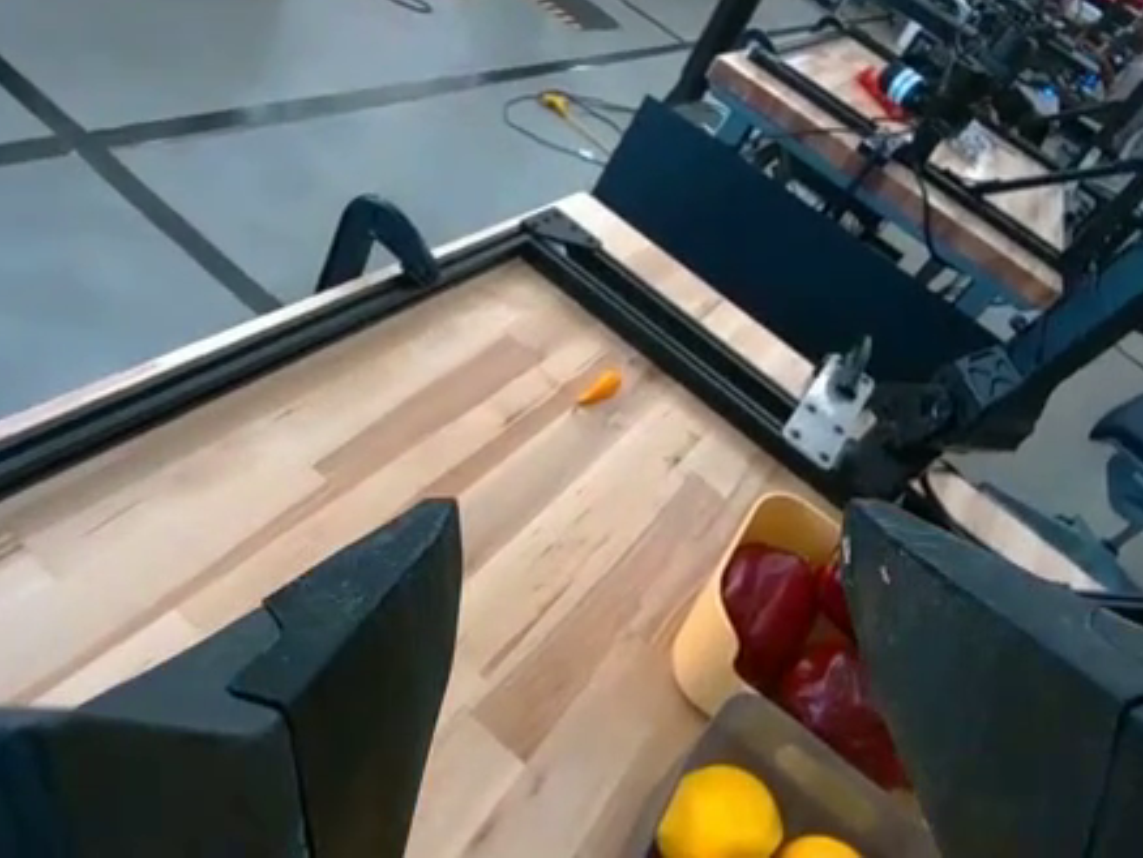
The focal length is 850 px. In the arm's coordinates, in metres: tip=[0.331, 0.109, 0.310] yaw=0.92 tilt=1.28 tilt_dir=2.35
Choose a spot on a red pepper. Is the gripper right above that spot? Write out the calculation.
Red pepper: at (768, 582)
Spot straight below the gripper: below the image
Offset right in the image: about 0.224 m
Offset up in the image: about 0.256 m
Image right, in the arm's axes = (cos(yaw), sin(yaw)) = (cos(0.92), sin(0.92)) = (0.606, 0.796)
Image up, in the arm's axes = (-sin(yaw), cos(yaw)) = (-0.796, 0.606)
Move = offset right * image right + offset up * image up = 0.224 * (0.606, 0.796) + 0.256 * (-0.796, 0.606) = (-0.068, 0.333) m
Goal = tip + move = (0.331, 0.109) + (-0.068, 0.333) = (0.263, 0.442) m
Distance to move = sqrt((-0.068)^2 + 0.333^2) = 0.340 m
Lined up (within 0.02 m)? 0.340 >= 0.02, so no
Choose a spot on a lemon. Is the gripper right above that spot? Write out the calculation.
Lemon: at (711, 820)
Spot straight below the gripper: below the image
Offset right in the image: about 0.177 m
Offset up in the image: about 0.114 m
Image right, in the arm's axes = (cos(yaw), sin(yaw)) = (cos(0.92), sin(0.92)) = (0.606, 0.796)
Image up, in the arm's axes = (-sin(yaw), cos(yaw)) = (-0.796, 0.606)
Move = offset right * image right + offset up * image up = 0.177 * (0.606, 0.796) + 0.114 * (-0.796, 0.606) = (0.017, 0.210) m
Goal = tip + move = (0.331, 0.109) + (0.017, 0.210) = (0.348, 0.319) m
Distance to move = sqrt(0.017^2 + 0.210^2) = 0.211 m
Lined up (within 0.02 m)? 0.211 >= 0.02, so no
